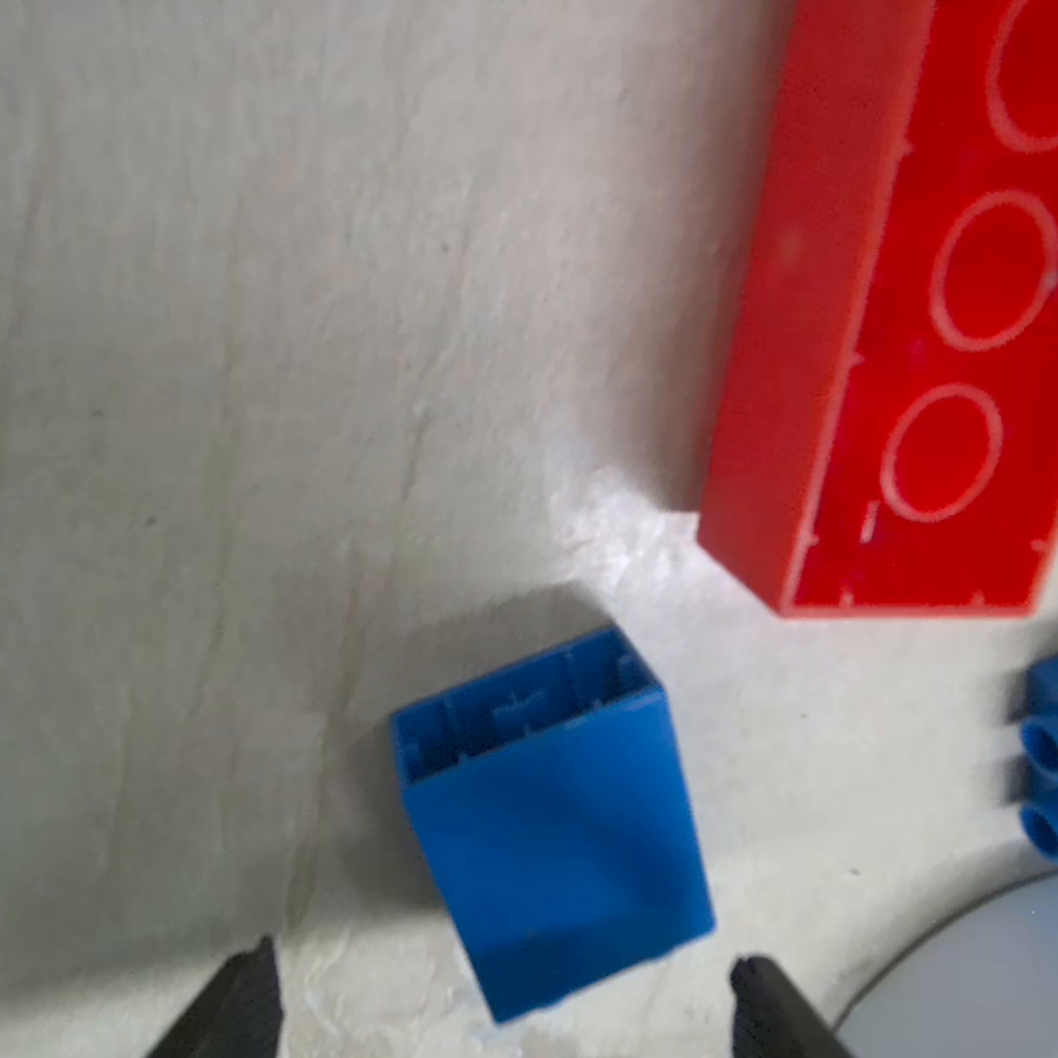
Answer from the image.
Query: The long red brick located at (969,278): which way does the small blue plastic brick located at (553,826) have to move to get there, right or left?
Result: right
Query: Suppose the fingers open to 2 centimeters. Is the small blue plastic brick located at (553,826) too wide to slip between them? (yes/no)
Result: yes
Query: The direction from the small blue plastic brick located at (553,826) to the long red brick located at (969,278) in the image: down or up?
Result: up
